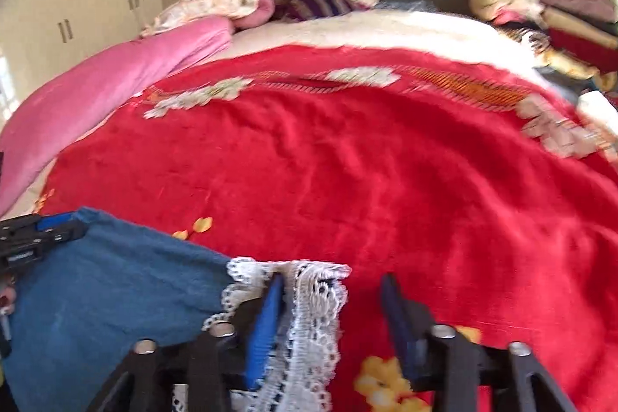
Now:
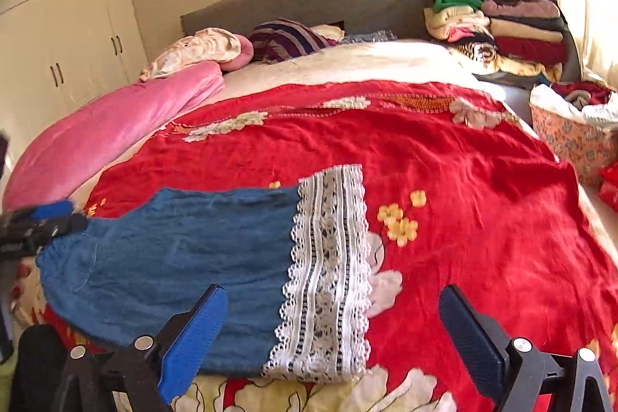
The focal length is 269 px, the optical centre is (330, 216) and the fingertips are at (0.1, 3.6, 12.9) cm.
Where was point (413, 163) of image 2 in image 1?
[465, 231]
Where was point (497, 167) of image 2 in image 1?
[599, 253]
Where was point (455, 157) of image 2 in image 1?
[540, 223]
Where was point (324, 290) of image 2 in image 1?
out of view
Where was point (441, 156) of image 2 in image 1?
[517, 216]
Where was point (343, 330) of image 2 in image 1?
out of view
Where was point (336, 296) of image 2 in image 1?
out of view
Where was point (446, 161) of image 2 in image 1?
[524, 233]
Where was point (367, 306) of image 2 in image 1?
out of view
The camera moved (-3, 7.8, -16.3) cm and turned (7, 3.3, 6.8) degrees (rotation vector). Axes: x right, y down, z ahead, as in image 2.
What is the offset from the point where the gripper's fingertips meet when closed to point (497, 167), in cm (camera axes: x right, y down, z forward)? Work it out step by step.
Same point in image 1: (599, 253)
Lens distortion: too large to triangulate
Depth by eye: about 27.6 cm
Right of the camera: about 20.3 cm
Down from the camera: about -6.0 cm
From the fingertips = (right, down, depth) - fingertips = (20.3, -6.0, 27.6) - (0.1, 3.6, 12.9) = (20.2, -9.6, 14.7) cm
Between the fingers? no
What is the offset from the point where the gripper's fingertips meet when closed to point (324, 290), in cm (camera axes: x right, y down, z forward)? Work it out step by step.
Same point in image 1: out of view, so can't triangulate
Depth by eye: about 19.2 cm
Right of the camera: about -0.4 cm
Down from the camera: about 5.5 cm
From the fingertips = (right, down, depth) - fingertips = (-0.4, 5.5, 19.2) - (0.1, 3.6, 12.9) = (-0.5, 1.9, 6.3) cm
Between the fingers? no
